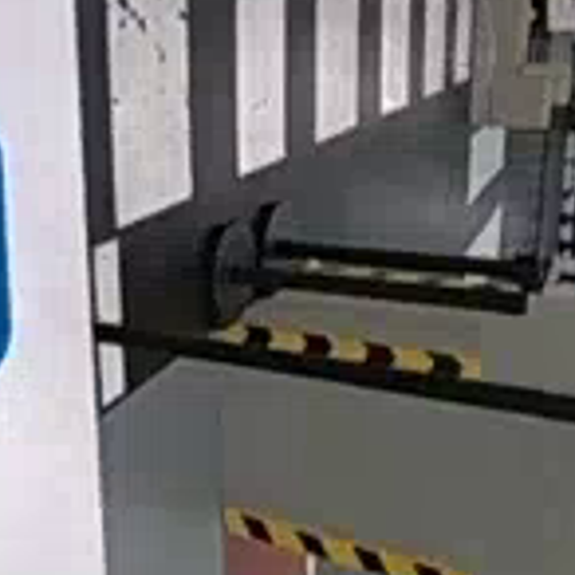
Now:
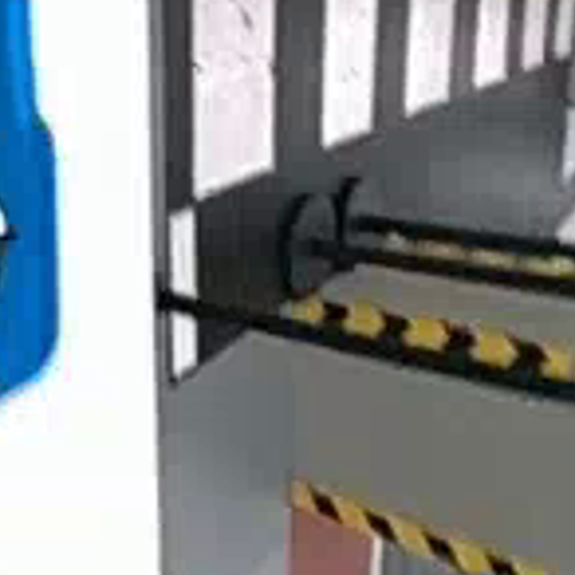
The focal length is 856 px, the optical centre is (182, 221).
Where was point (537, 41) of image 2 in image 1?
[437, 69]
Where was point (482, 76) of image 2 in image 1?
[387, 104]
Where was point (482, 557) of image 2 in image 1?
[410, 566]
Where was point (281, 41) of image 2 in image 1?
[195, 74]
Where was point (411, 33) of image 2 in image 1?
[318, 63]
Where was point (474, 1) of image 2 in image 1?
[377, 32]
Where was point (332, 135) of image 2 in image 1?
[248, 164]
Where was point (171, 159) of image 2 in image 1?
[94, 192]
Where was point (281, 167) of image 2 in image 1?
[200, 196]
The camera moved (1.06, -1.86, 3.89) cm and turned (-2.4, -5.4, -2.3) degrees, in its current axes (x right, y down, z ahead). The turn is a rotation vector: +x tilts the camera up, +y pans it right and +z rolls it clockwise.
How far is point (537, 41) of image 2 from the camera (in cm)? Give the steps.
In image 1: (437, 69)
Lens distortion: small
Corrected for the turn = (437, 69) rotated by (2.4, 5.4, 2.3) degrees = (537, 38)
Shift in y = 38 - 41 = -3 px, too small to triangulate
Depth by eye ≈ 497.0 cm
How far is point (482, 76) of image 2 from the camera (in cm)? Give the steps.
In image 1: (387, 104)
Lens distortion: small
Corrected for the turn = (387, 104) rotated by (2.4, 5.4, 2.3) degrees = (482, 74)
Shift in y = 74 - 76 = -2 px, too small to triangulate
Depth by eye ≈ 410.2 cm
